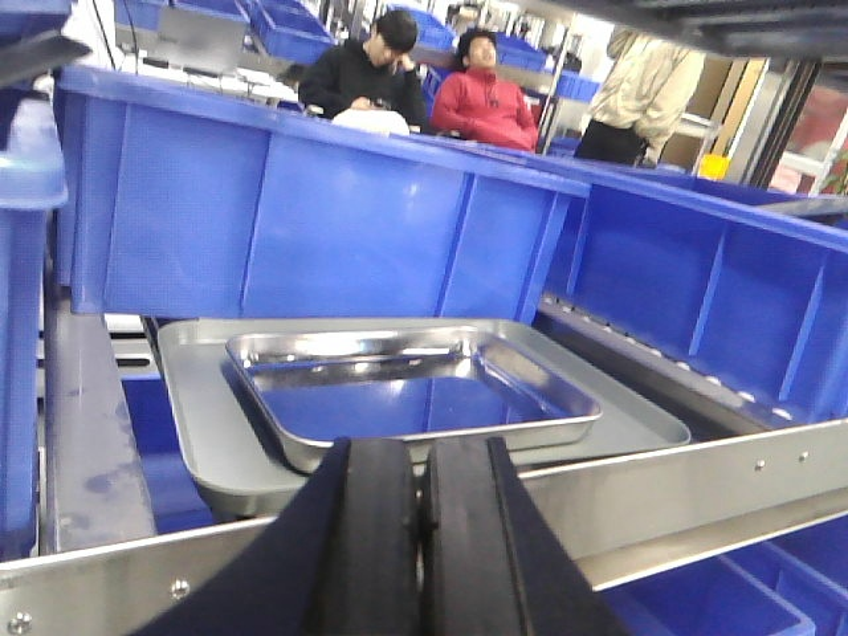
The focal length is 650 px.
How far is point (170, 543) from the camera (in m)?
0.263
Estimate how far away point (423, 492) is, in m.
0.094
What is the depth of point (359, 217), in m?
0.563
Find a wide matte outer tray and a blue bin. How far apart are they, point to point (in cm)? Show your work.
Wide matte outer tray: at (490, 390), depth: about 54.9 cm
Blue bin: at (331, 219), depth: about 55.0 cm
Difference in the image plane: about 19.6 cm
Depth difference = 55.0 - 54.9 = 0.1 cm
Distance = sqrt(difference in the image plane^2 + depth difference^2) = sqrt(19.6^2 + 0.1^2) = 19.6 cm
